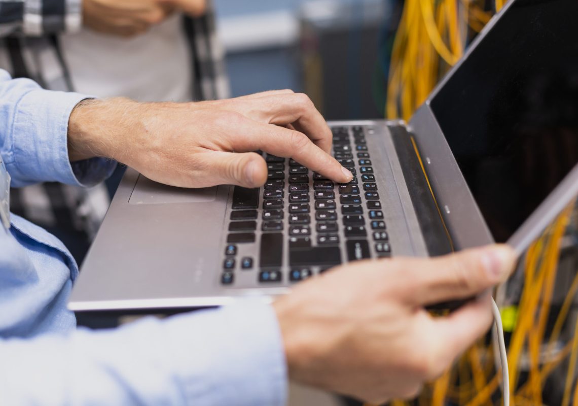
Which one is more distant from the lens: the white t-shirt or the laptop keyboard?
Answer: The white t-shirt.
